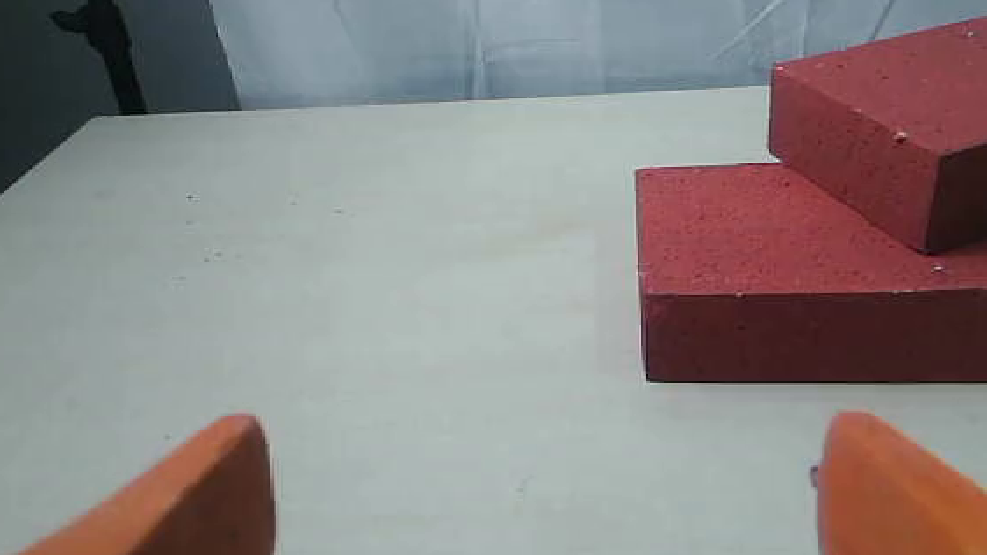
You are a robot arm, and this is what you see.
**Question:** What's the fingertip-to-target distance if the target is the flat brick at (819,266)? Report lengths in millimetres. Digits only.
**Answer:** 290

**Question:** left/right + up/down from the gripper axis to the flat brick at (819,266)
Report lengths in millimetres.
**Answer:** 123 right, then 68 down

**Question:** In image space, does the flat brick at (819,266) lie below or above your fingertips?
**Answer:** above

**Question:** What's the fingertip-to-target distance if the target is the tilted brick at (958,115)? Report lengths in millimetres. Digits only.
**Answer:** 328

